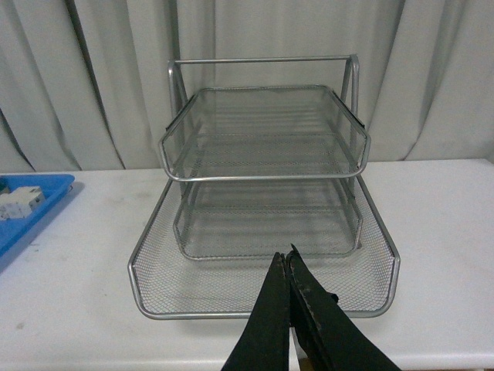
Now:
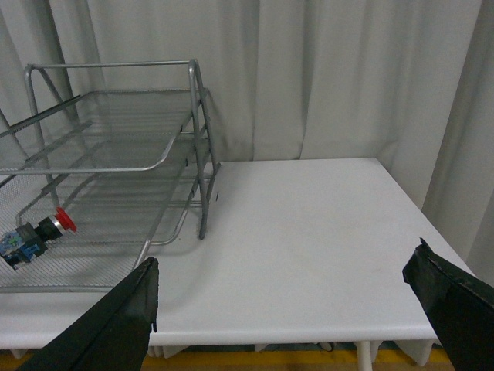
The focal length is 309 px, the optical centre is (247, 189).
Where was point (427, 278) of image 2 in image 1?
on the gripper
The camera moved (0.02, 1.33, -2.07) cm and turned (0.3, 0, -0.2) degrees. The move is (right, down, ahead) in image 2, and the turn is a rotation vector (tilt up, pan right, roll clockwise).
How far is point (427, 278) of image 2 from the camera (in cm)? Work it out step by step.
Match in image 1: it moves with the camera, so can't triangulate
Estimated depth ≈ 9.1 cm
